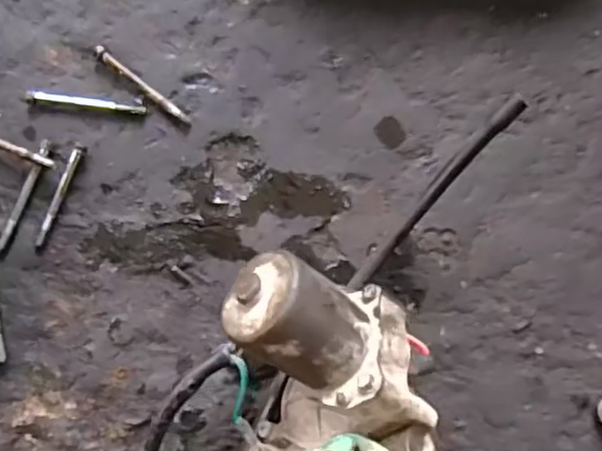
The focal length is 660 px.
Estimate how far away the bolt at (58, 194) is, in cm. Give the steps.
Edge pixels: (80, 146), (35, 251)
True size ≈ 6.8 cm
Apparent size = √((80 − 35)² + (251 − 146)²) = 114 px
Depth = focal length × true size / apparent size = 660 × 6.8 / 114 = 39.4 cm
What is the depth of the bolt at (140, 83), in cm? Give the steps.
Edge pixels: (94, 48), (190, 125)
True size ≈ 7.3 cm
Apparent size = √((190 − 94)² + (125 − 48)²) = 123 px
Depth = focal length × true size / apparent size = 660 × 7.3 / 123 = 39.2 cm
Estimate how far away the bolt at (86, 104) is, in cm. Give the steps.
Edge pixels: (25, 96), (147, 111)
True size ≈ 7.3 cm
Apparent size = √((147 − 25)² + (111 − 96)²) = 123 px
Depth = focal length × true size / apparent size = 660 × 7.3 / 123 = 39.2 cm
